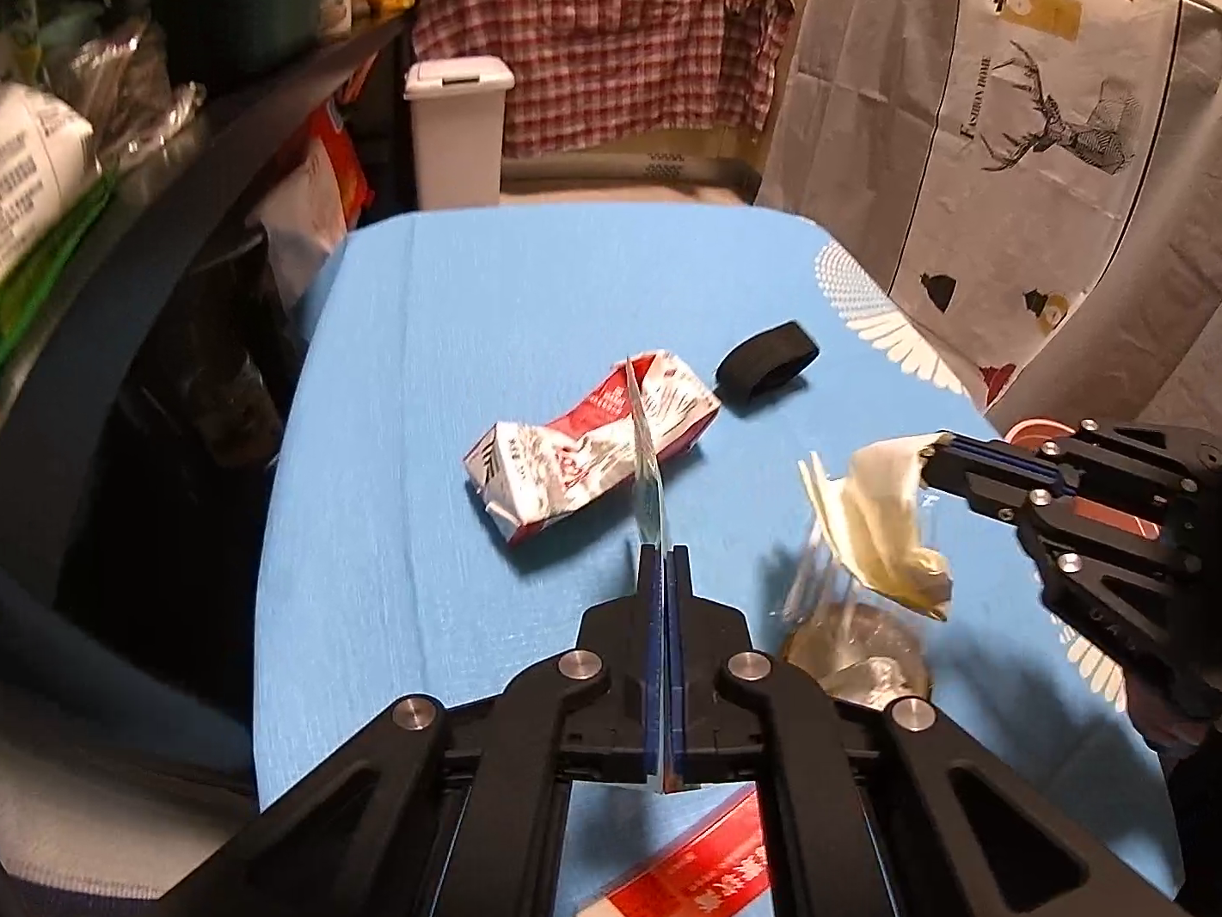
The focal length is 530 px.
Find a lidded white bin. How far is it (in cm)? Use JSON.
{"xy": [459, 126], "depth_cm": 76.6}
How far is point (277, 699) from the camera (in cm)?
15.4
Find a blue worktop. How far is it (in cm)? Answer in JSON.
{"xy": [494, 316], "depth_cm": 33.4}
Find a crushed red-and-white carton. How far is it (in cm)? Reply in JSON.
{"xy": [580, 453], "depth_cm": 24.1}
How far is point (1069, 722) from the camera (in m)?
0.20
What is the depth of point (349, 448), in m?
0.24
